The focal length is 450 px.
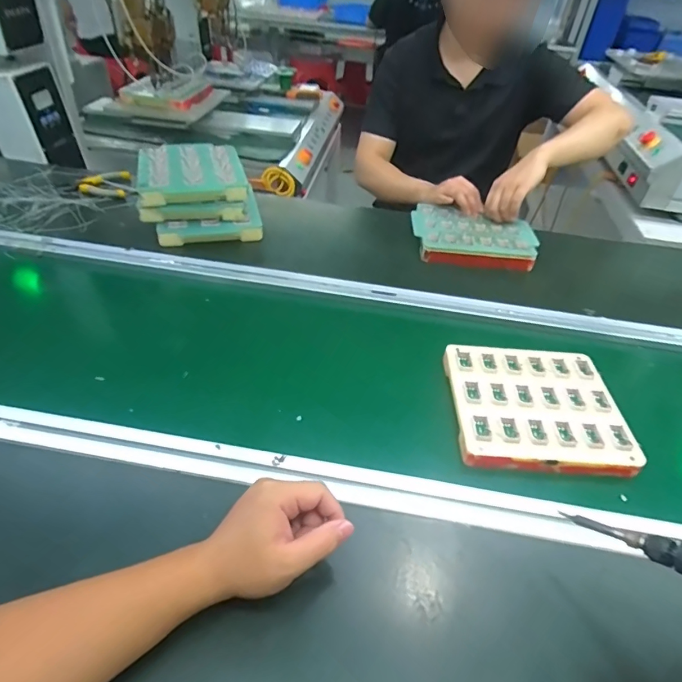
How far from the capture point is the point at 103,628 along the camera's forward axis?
1.000 ft

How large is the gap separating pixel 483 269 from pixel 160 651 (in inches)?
27.93

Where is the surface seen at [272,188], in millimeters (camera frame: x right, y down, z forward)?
(-169, -372, 1097)

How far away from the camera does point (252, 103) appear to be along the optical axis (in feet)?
4.664

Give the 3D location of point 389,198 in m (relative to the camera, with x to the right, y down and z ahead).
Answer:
(0.113, -0.334, 1.052)

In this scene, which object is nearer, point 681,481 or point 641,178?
point 641,178

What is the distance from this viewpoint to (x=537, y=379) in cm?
57.9

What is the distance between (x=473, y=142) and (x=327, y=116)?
0.614 metres

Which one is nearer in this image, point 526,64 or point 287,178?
point 526,64

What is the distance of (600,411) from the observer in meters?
0.548

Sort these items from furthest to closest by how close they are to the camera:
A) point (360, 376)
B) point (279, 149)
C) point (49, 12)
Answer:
point (279, 149)
point (49, 12)
point (360, 376)

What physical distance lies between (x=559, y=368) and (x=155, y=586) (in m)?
0.526

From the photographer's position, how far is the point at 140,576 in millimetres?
329

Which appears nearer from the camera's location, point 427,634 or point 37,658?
point 37,658

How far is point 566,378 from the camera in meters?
0.584

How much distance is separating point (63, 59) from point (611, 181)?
1314 mm

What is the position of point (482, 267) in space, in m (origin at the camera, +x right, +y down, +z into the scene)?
(0.254, -0.132, 0.806)

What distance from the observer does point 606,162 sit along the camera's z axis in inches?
43.39

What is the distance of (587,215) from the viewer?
3.911 ft

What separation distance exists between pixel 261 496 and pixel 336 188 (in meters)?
1.743

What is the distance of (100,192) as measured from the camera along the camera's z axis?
2.865 feet

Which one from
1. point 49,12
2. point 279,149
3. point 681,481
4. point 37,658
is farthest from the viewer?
point 681,481

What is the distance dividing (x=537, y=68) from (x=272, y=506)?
1.041 m
